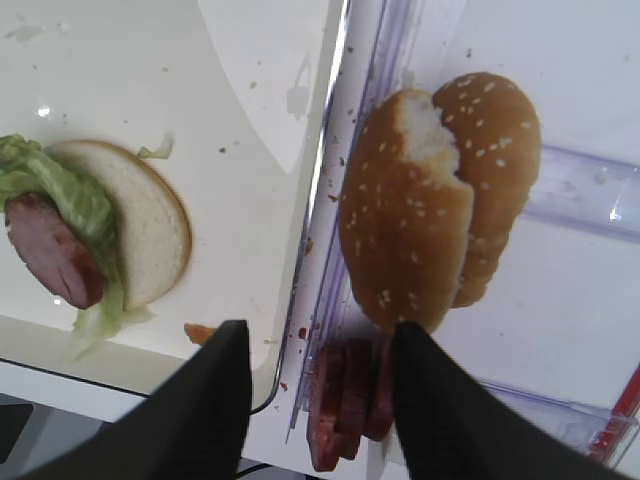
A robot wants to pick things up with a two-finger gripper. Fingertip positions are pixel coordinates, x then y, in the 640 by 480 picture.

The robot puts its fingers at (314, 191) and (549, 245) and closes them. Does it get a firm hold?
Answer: Yes

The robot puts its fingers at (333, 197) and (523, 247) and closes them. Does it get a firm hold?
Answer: Yes

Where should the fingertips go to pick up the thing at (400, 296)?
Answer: [[325, 180], [540, 239]]

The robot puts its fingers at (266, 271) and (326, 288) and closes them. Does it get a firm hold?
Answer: Yes

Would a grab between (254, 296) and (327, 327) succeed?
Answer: No

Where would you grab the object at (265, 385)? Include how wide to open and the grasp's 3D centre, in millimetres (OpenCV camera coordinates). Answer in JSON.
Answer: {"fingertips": [[272, 272], [320, 285]], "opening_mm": 26, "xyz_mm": [-13, 28, 251]}

